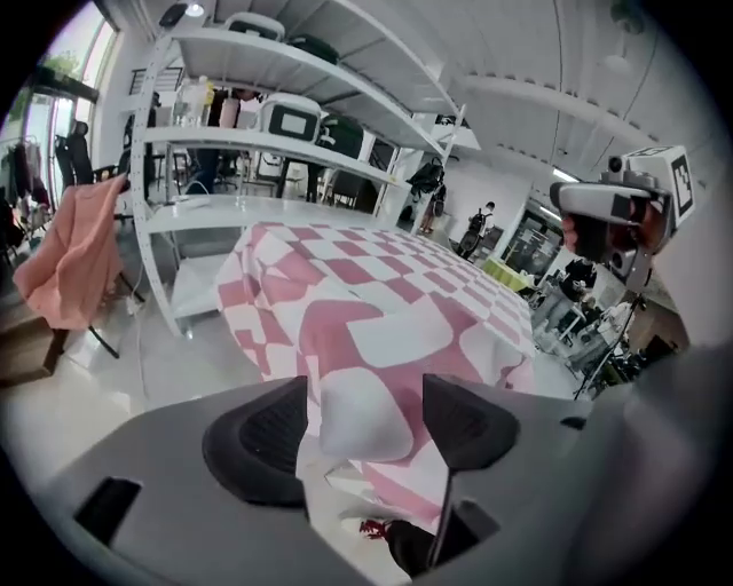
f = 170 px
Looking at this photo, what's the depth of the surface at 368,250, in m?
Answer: 0.420
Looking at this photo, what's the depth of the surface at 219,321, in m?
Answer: 0.886
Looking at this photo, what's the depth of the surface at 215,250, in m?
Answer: 1.100
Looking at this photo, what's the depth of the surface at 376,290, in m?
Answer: 0.274
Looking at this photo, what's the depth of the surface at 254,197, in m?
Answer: 1.046
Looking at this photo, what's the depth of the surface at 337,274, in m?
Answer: 0.277
